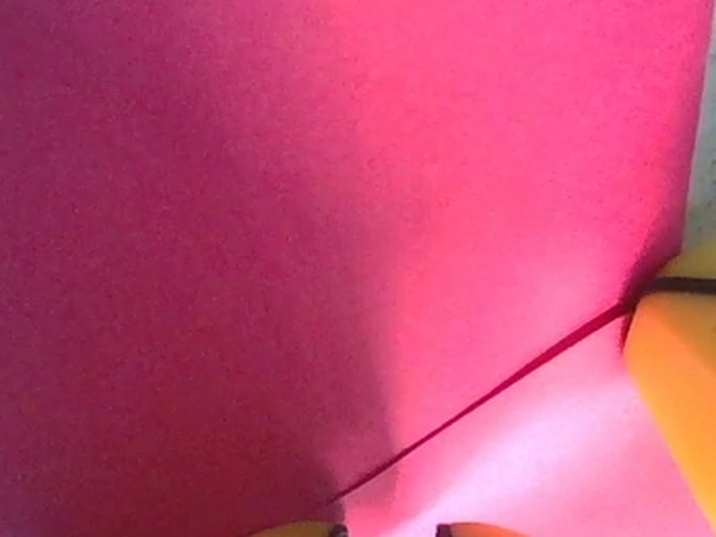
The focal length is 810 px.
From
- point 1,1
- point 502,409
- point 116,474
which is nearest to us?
point 1,1

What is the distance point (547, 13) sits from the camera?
0.07 m

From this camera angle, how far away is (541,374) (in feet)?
0.32

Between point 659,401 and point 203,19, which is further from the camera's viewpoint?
point 659,401

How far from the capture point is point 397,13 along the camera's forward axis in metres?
0.07

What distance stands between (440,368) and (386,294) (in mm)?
14

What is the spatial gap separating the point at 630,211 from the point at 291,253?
0.04 m

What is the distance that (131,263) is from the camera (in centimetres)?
6.3

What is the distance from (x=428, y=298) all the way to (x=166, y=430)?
0.093 ft

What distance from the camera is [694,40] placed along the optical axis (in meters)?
0.09

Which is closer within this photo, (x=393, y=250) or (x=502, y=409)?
(x=393, y=250)

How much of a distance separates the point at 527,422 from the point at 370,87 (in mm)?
52

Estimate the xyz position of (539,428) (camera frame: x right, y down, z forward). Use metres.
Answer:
(0.023, 0.020, 0.102)

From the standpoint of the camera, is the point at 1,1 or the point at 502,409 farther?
the point at 502,409

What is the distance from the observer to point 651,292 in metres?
0.10

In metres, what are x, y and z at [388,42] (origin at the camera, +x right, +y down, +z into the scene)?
(0.003, -0.018, 0.065)

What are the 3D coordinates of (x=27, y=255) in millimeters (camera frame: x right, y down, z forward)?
(-24, -1, 58)

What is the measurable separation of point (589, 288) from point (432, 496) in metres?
0.03

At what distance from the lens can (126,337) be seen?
65 millimetres

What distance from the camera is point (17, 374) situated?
0.06 m

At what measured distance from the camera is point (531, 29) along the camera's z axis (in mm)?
73

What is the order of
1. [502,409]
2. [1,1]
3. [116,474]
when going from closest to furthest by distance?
[1,1] < [116,474] < [502,409]
